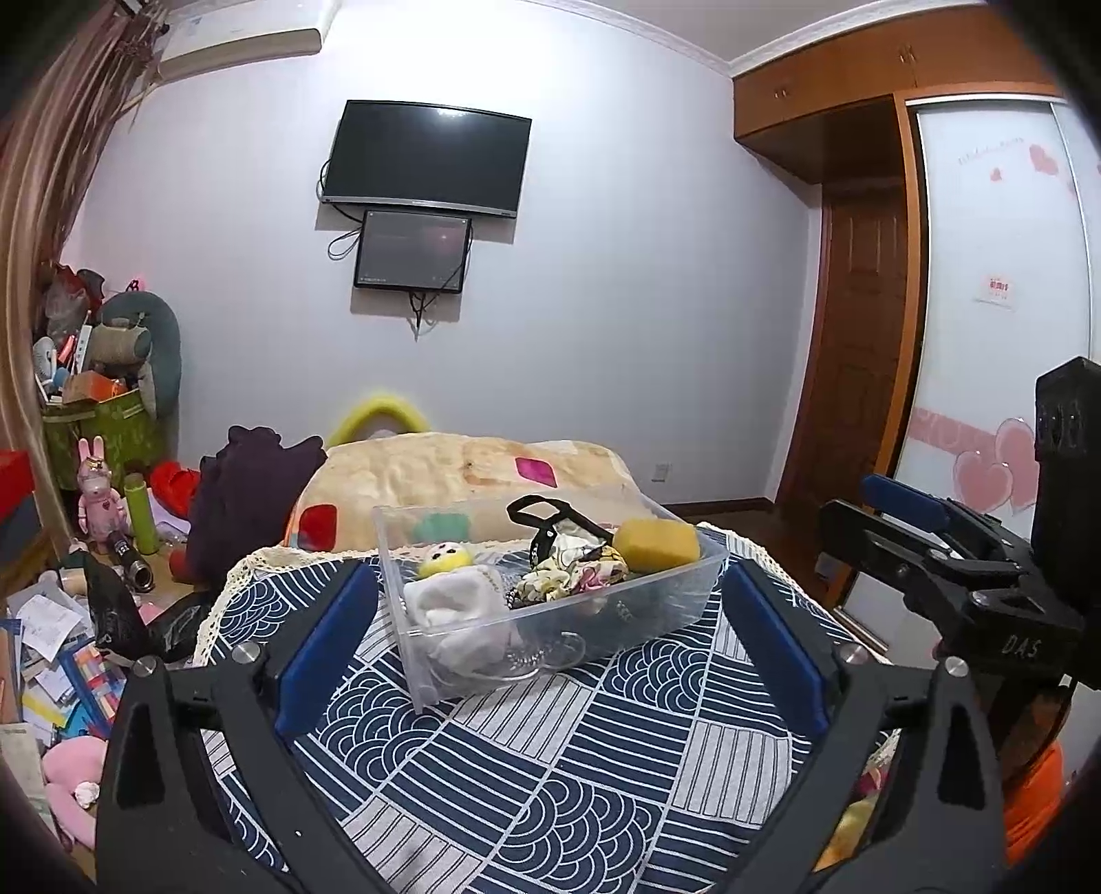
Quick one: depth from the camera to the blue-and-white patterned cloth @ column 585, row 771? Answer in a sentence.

Along the camera's viewing axis, the blue-and-white patterned cloth @ column 585, row 771 is 0.191 meters out.

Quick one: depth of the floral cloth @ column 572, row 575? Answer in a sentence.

Along the camera's viewing axis, the floral cloth @ column 572, row 575 is 0.264 meters out.

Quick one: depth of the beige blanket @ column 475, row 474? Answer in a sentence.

Along the camera's viewing axis, the beige blanket @ column 475, row 474 is 0.805 meters out.

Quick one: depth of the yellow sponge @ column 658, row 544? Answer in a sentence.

Along the camera's viewing axis, the yellow sponge @ column 658, row 544 is 0.295 meters out.

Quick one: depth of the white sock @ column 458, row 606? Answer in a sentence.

Along the camera's viewing axis, the white sock @ column 458, row 606 is 0.246 meters out.

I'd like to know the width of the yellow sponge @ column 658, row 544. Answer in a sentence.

A gripper closing on the yellow sponge @ column 658, row 544 needs an opening of about 0.040 meters.

